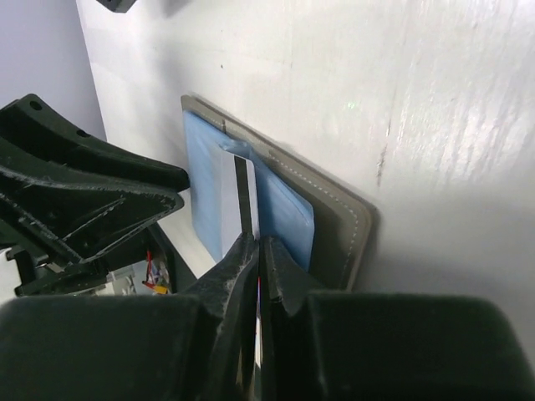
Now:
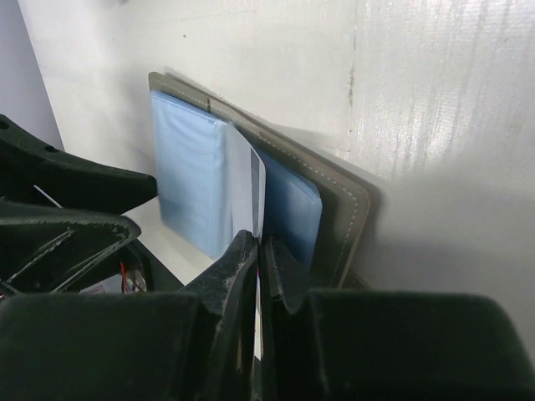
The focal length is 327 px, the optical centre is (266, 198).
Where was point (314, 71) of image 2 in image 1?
[346, 139]
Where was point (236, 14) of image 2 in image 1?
[274, 61]
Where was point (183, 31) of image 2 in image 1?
[221, 61]
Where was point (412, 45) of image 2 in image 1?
[449, 145]
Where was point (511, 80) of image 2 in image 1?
out of view
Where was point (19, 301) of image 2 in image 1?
on the gripper
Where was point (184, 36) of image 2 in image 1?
[221, 66]
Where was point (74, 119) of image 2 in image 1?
[115, 108]
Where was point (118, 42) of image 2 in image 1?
[159, 52]
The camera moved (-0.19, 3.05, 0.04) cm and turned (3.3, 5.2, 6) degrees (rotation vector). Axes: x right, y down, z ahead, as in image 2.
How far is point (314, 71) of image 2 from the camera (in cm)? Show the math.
In image 1: (346, 139)
Lens distortion: small
With the camera's turn undone = (346, 139) rotated by (-3.3, -5.2, -6) degrees = (309, 153)
Disparity in y = 153 - 71 = 82 px
Pixels from centre = 153 - 198 = -45 px
Depth = (focal length * move down - pixels from centre * move ahead) / disparity = (327 * 3.05 - (-45) * 0.04) / 82 = (997.35 - (-1.8)) / 82 = 999.15 / 82 = 12.2 cm
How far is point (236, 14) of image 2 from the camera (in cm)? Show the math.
In image 1: (274, 61)
Lens distortion: small
With the camera's turn undone = (274, 61) rotated by (-3.3, -5.2, -6) degrees = (231, 84)
Disparity in y = 84 - 14 = 70 px
Pixels from centre = 84 - 198 = -114 px
Depth = (focal length * move down - pixels from centre * move ahead) / disparity = (327 * 3.05 - (-114) * 0.04) / 70 = (997.35 - (-4.56)) / 70 = 1001.91 / 70 = 14.3 cm
